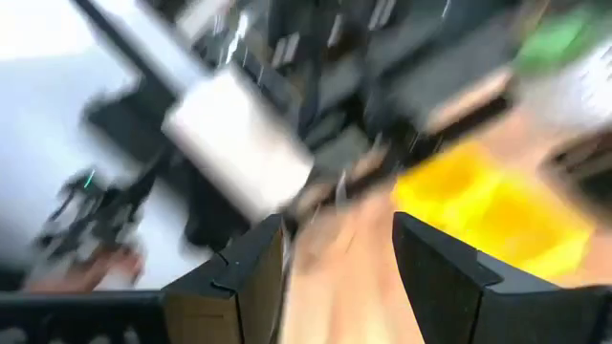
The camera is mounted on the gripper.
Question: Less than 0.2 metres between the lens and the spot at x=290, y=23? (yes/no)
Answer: no

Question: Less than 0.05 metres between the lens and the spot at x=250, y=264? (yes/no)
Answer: no

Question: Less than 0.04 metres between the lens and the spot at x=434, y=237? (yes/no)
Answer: no

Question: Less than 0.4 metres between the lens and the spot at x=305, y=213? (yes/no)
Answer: no

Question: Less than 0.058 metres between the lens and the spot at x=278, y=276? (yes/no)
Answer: no

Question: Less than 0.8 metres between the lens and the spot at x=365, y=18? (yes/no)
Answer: yes

